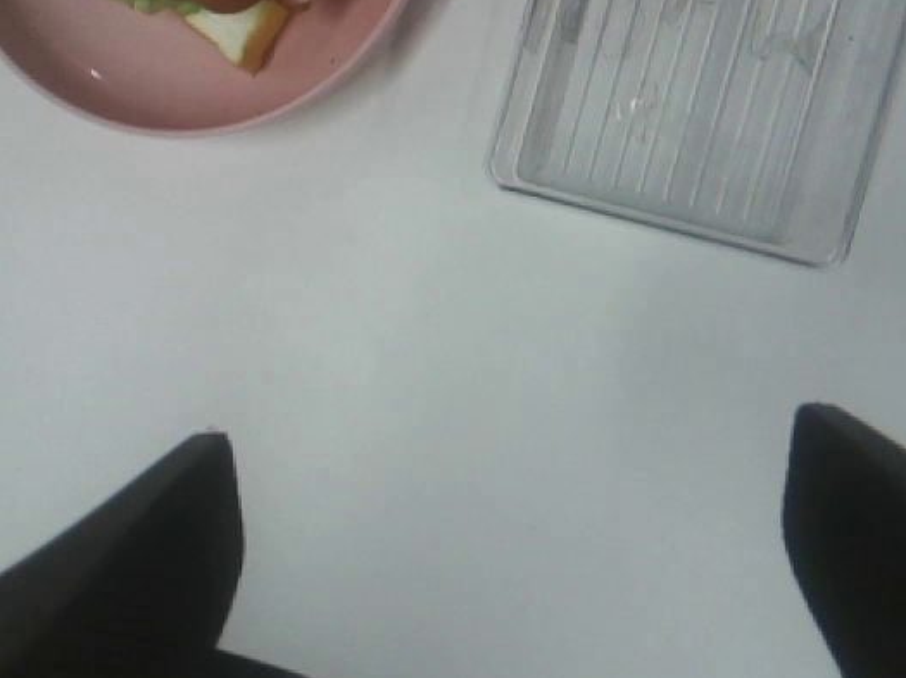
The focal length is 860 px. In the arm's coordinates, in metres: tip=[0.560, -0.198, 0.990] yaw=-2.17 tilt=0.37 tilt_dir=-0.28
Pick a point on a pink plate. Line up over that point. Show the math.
Pink plate: at (137, 71)
Where the gripper would land: (551, 327)
Offset right in the image ≈ -0.173 m
Offset up in the image ≈ 0.105 m
Image right, in the arm's axes = (cos(yaw), sin(yaw)) = (cos(-2.17), sin(-2.17)) = (-0.564, -0.826)
Image up, in the arm's axes = (-sin(yaw), cos(yaw)) = (0.826, -0.564)
Move = offset right × image right + offset up × image up = -0.173 × (-0.564, -0.826) + 0.105 × (0.826, -0.564) = (0.184, 0.084) m
Target = tip + move = (0.560, -0.198) + (0.184, 0.084) = (0.744, -0.114) m
Length of the move = √(0.184² + 0.084²) = 0.202 m
Already lined up (within 0.02 m)? 0.202 ≥ 0.02, so no
